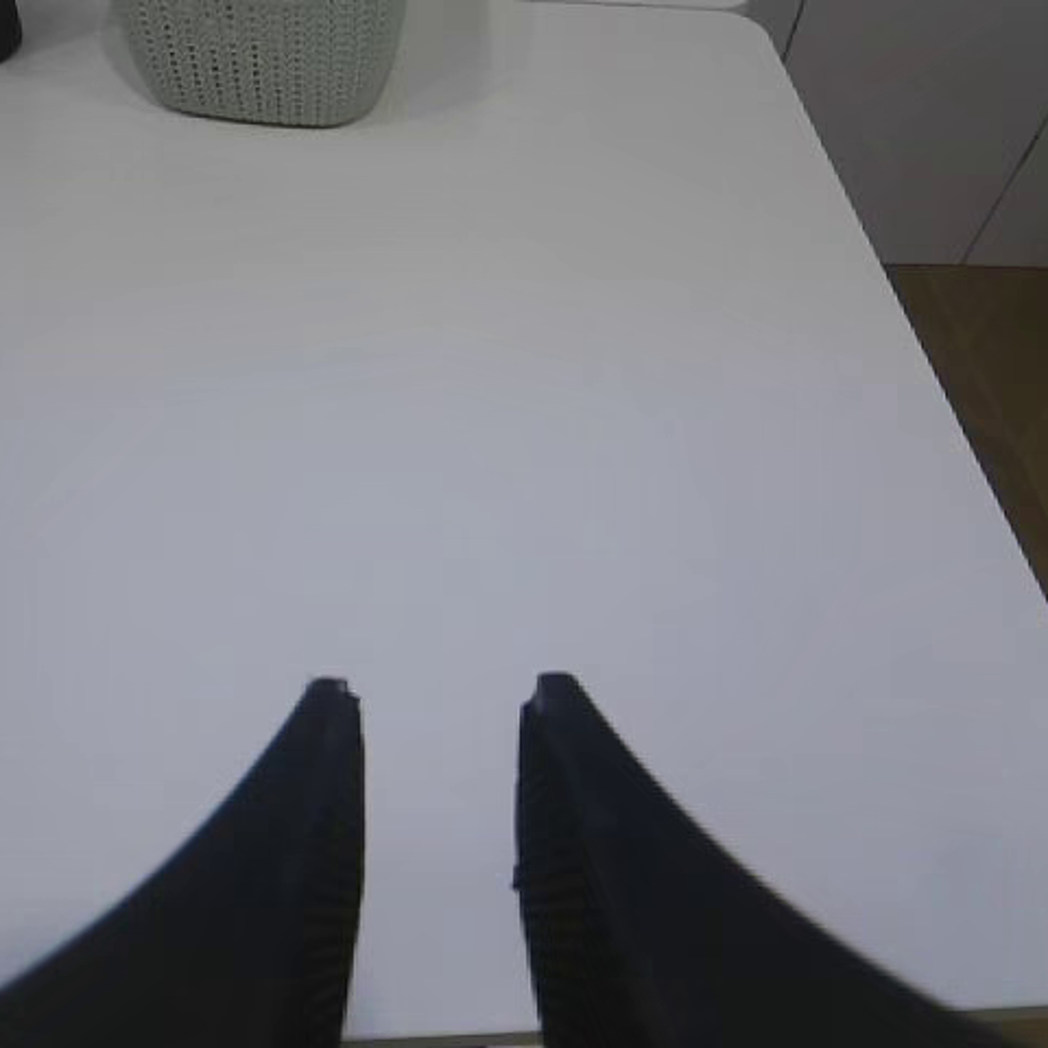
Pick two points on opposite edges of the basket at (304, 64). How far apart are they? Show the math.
Physical span ≈ 13.0 cm
Opposite edges: (136, 63), (391, 63)
Span in pixels = 391 − 136 = 255 px
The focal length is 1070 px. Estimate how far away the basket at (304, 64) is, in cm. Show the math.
Depth = focal length × physical span ÷ span in pixels = 1070 × 13.0 ÷ 255 = 54.5 cm
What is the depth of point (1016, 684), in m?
0.390
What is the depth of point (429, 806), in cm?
34.3
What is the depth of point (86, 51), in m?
0.601
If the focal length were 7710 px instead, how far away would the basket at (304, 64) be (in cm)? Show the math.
Depth = focal length × physical span ÷ span in pixels = 7710 × 13.0 ÷ 255 = 393.1 cm
